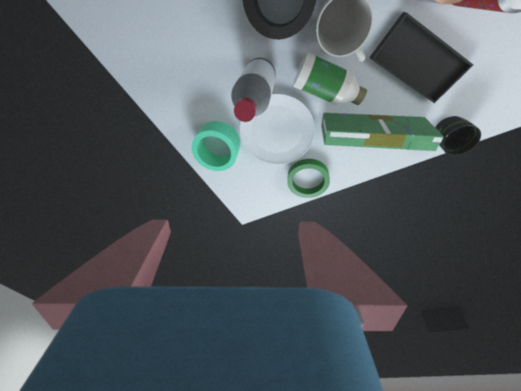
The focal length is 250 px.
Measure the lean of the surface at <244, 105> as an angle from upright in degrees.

89

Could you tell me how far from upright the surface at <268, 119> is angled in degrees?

90

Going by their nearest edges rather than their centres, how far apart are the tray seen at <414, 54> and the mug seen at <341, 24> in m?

0.03

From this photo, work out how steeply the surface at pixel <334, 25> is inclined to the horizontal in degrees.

0

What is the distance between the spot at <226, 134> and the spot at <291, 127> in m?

0.14

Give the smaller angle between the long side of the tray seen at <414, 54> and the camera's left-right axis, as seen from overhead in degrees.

28

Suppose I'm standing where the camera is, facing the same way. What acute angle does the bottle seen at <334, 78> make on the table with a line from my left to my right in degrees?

20

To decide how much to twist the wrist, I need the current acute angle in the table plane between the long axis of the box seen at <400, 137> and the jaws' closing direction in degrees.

2

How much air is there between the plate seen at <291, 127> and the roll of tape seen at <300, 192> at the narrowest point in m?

0.01

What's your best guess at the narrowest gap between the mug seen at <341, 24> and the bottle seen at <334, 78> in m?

0.02

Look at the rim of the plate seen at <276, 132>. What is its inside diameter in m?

0.16

